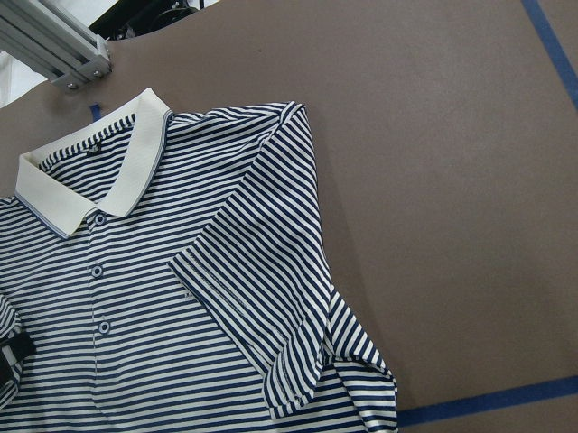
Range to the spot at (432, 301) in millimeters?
roughly 287 mm
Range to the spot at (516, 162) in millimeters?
roughly 293 mm
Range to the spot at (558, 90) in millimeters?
roughly 296 mm
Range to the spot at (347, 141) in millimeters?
roughly 339 mm
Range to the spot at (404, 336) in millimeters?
roughly 287 mm
